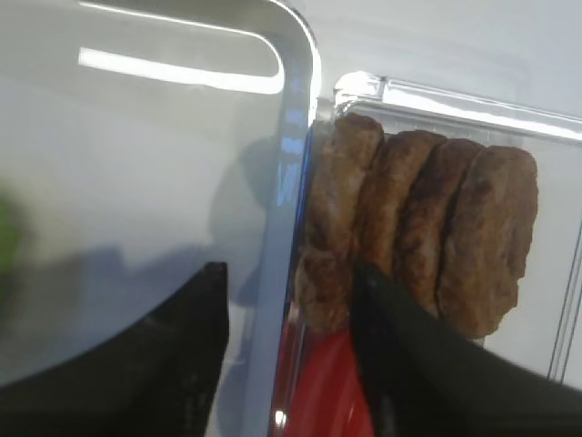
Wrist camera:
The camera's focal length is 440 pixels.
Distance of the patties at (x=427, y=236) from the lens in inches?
Around 6.9 inches
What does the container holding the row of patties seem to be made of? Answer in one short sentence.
It seems to be made of clear plastic.
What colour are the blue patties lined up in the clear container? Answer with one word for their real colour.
Brown
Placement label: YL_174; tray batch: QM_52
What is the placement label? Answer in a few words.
The label is YL_174.
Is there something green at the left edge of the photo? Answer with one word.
Yes
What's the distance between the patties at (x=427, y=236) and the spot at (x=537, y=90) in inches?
Around 5.3 inches
